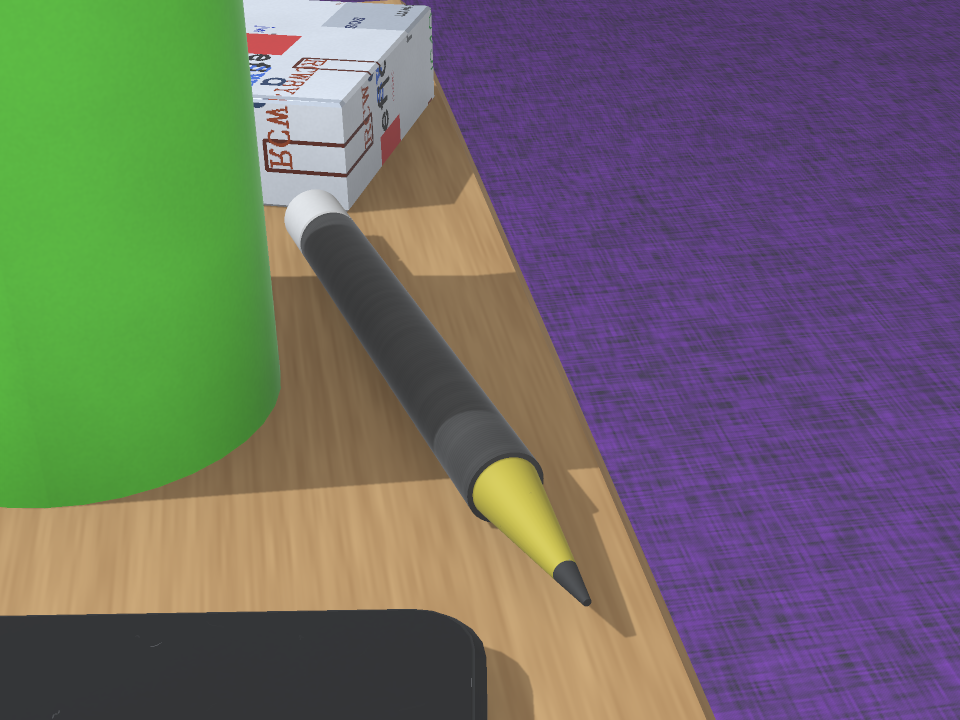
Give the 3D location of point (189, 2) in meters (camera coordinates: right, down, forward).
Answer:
(-0.043, -0.053, 0.217)

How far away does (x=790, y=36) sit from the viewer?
2941mm

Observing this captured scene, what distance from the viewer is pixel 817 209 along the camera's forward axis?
2.202 m

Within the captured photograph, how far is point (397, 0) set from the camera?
1.619ft

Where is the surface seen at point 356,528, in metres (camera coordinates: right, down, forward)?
(-0.020, 0.027, 0.233)

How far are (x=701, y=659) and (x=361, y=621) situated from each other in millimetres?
1181

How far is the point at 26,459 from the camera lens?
23.5 centimetres

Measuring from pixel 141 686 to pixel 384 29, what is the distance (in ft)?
0.742

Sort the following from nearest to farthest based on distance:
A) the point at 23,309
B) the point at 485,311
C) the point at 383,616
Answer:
the point at 383,616, the point at 23,309, the point at 485,311

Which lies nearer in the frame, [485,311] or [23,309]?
[23,309]

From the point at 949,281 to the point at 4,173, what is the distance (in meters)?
1.913

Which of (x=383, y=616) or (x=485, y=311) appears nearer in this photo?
(x=383, y=616)

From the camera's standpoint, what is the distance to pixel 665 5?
314.6 cm

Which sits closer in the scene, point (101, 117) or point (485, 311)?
point (101, 117)

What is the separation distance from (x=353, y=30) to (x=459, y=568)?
194mm

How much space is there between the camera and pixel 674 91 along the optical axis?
8.761ft

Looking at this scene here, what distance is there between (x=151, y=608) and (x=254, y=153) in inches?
3.09

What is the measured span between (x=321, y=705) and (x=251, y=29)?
23.5 centimetres

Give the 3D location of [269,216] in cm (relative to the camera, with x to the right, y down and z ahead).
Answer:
(-4.9, -3.3, 34.0)

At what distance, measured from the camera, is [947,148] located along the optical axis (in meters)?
2.404

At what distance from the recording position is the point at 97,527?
235 millimetres

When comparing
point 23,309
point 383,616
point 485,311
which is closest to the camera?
point 383,616

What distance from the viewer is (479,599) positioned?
0.713 ft
